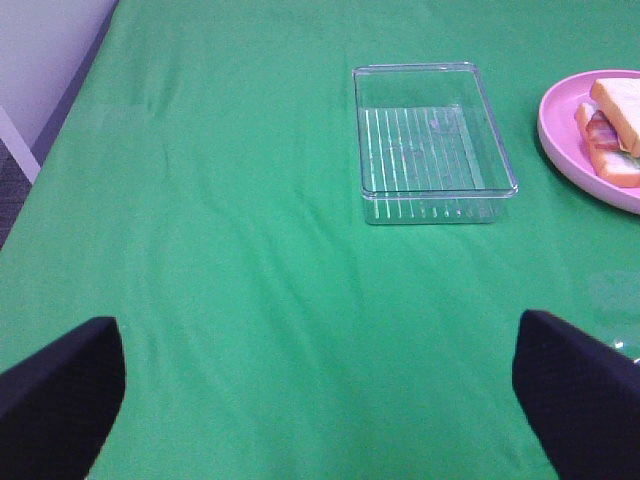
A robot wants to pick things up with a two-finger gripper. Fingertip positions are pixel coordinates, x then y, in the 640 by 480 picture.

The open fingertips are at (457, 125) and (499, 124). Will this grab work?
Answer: Yes

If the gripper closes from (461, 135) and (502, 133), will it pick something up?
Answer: Yes

